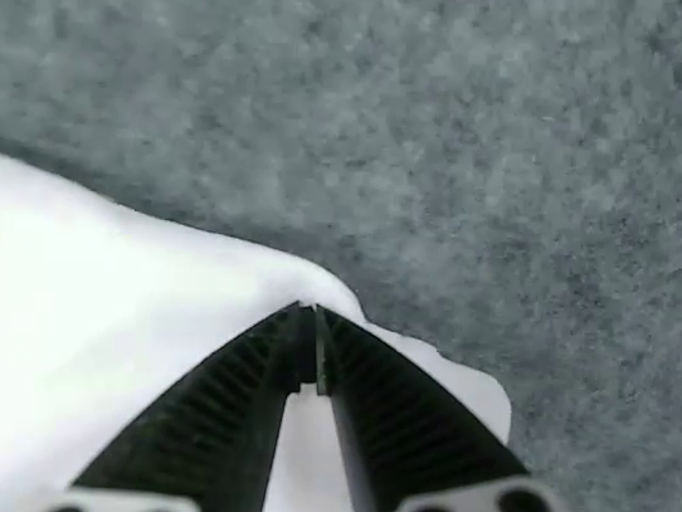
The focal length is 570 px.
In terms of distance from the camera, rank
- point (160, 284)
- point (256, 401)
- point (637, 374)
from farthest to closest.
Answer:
point (637, 374), point (160, 284), point (256, 401)

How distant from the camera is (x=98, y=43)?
11.8 centimetres

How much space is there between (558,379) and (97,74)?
129 millimetres

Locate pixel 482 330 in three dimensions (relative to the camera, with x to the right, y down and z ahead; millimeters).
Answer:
(35, 18, 141)

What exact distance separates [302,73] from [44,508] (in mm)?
92

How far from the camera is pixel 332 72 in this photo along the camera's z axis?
4.89 inches

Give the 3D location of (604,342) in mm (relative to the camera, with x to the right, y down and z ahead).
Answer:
(67, 22, 145)

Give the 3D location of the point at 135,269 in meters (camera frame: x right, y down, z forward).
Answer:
(-0.043, 0.003, 0.121)

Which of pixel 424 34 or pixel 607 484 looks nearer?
pixel 424 34

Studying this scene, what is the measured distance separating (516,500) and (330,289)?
63 millimetres

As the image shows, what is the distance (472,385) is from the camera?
139 millimetres

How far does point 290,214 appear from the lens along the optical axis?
0.425 ft

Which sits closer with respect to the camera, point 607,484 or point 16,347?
point 16,347

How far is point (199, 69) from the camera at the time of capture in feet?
0.397

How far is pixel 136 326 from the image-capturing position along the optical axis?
0.124m

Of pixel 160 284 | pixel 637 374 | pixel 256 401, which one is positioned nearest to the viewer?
pixel 256 401

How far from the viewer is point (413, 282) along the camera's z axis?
5.36 inches

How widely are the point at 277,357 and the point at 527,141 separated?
7.5 cm

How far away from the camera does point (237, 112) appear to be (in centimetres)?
12.4

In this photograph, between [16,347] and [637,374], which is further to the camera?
[637,374]

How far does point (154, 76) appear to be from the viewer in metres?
0.120

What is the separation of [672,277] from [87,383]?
0.461ft

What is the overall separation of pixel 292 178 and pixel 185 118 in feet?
0.085
